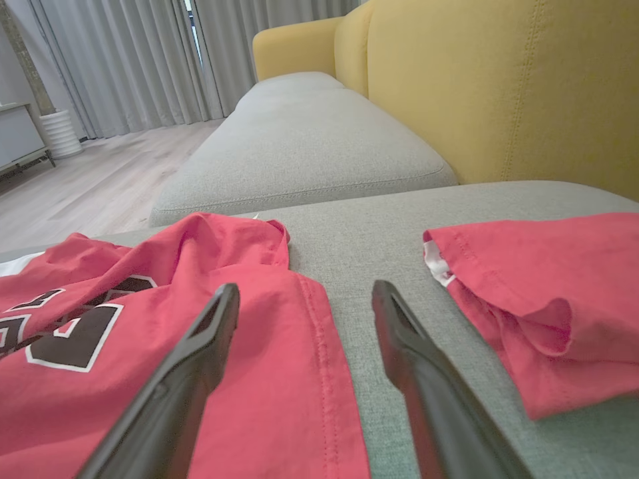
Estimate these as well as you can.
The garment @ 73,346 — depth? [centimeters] It's roughly 16.5cm from the lens.
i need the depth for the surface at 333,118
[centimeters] The camera is 85.2cm from the surface at 333,118.
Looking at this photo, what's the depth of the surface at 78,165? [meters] I'd say 2.382m.
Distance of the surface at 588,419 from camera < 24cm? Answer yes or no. Yes.
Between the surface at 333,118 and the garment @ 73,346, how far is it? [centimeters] It comes to 79.3cm.
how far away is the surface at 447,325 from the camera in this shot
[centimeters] 20.2cm.
